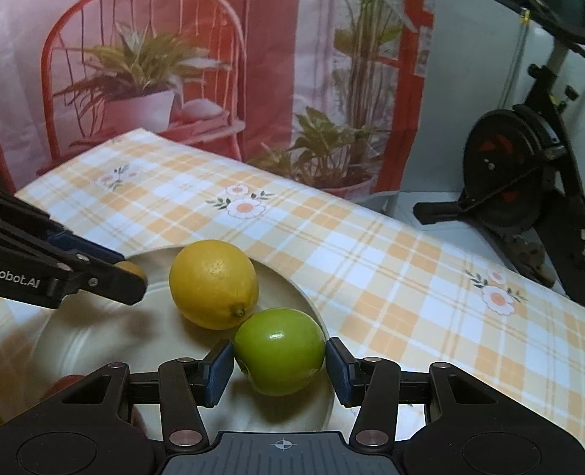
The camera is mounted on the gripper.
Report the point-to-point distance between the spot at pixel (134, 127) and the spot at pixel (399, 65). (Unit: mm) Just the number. 640
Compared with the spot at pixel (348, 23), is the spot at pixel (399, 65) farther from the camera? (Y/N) Y
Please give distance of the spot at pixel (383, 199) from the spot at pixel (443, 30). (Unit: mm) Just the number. 765
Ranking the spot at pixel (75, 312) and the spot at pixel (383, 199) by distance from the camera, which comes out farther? spot at pixel (383, 199)
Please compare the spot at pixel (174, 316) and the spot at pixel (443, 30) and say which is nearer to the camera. spot at pixel (174, 316)
